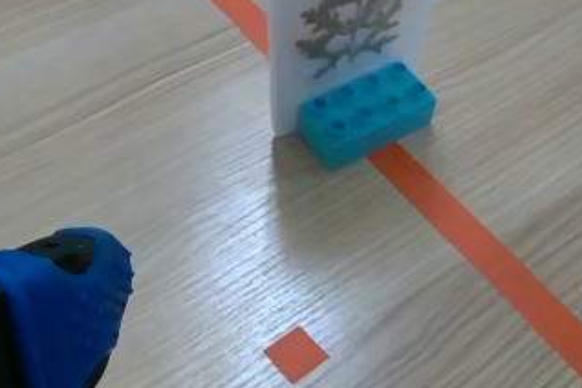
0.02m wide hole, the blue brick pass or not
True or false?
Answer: false
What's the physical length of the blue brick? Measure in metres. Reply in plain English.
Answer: My estimate is 0.066m.
